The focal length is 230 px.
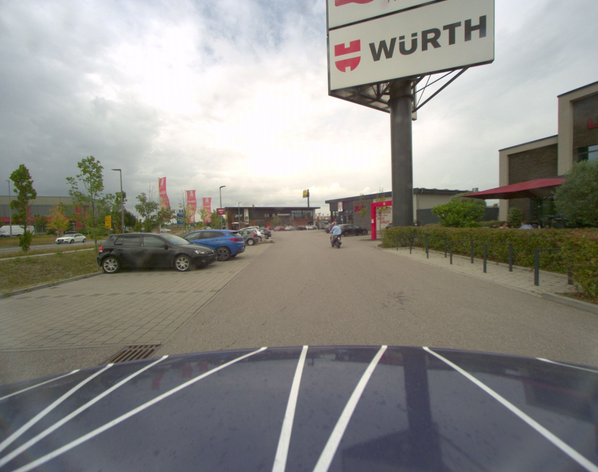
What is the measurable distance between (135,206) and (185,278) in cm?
1349

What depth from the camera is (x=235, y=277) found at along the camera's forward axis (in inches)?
316

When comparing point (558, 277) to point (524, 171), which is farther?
point (524, 171)

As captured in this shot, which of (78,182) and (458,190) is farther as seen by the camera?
(458,190)

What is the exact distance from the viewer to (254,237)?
21163mm

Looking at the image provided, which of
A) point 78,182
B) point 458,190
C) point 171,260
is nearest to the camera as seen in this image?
point 171,260

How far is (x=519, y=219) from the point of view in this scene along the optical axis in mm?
16962

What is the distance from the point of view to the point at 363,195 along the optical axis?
3260 centimetres

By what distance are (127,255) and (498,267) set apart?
12.6 m

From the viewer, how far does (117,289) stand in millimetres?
7051

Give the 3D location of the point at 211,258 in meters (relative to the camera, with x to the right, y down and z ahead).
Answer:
(-3.44, 0.88, 9.33)

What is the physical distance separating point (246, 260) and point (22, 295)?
7.46 m

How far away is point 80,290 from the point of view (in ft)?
22.7

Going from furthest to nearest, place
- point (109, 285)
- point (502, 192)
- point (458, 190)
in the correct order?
point (458, 190) > point (502, 192) > point (109, 285)

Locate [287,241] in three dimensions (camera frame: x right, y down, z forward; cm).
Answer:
(-118, 59, 2499)

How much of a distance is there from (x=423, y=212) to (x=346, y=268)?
25.3 m

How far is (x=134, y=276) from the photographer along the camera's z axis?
8.73 meters

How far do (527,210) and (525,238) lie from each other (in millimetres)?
15665

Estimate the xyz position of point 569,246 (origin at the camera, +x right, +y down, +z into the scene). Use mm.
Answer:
(4680, 177, 3896)

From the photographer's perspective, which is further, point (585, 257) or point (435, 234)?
point (435, 234)

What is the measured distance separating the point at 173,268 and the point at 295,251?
793 cm

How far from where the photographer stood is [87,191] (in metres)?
13.1

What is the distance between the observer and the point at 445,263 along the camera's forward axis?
8.44m
